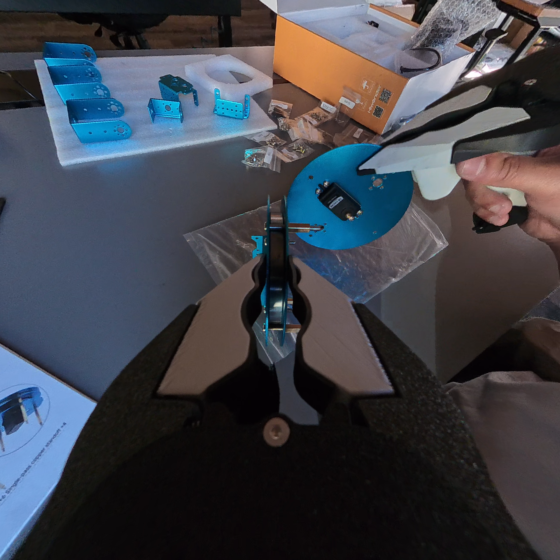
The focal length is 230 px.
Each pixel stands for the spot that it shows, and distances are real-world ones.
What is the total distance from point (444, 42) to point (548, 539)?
28.91 inches

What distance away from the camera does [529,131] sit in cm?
13.8

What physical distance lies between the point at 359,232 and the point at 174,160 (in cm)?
27.5

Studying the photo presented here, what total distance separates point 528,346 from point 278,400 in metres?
0.44

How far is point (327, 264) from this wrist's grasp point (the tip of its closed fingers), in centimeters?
14.1

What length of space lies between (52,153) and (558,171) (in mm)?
514

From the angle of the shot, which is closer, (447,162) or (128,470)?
(128,470)

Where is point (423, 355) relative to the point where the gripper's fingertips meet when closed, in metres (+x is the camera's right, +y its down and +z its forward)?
(0.149, 0.093, 0.091)

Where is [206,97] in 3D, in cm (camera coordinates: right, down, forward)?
(-13.0, -32.1, 41.4)

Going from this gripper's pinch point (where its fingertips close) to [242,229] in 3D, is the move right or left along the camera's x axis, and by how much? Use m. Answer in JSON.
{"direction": "left", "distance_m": 0.046}

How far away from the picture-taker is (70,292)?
22.3 centimetres

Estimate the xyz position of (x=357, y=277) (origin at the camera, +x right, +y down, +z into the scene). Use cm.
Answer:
(9.2, -0.3, 27.9)

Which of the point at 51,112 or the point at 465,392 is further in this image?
the point at 51,112

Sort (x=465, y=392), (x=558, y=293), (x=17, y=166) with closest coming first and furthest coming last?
(x=465, y=392) < (x=17, y=166) < (x=558, y=293)

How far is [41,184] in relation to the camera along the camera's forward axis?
27.8 cm

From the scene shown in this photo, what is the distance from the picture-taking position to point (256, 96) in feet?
1.47

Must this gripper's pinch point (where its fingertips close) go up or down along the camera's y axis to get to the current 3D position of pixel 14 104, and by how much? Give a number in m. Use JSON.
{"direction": "up", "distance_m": 0.242}

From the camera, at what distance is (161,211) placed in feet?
0.94

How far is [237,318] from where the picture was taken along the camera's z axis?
0.286 feet

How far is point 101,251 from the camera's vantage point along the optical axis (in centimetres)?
24.8

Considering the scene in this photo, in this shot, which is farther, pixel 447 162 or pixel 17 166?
pixel 17 166

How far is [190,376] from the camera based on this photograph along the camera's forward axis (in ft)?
0.22

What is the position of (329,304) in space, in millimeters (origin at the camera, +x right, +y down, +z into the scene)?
(20, 10, 95)

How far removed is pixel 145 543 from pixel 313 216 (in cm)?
23.1

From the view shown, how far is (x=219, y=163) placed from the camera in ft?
1.12

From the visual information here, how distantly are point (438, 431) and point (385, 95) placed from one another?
1.655 feet

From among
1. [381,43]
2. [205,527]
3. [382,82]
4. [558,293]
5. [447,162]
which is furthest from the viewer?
[558,293]
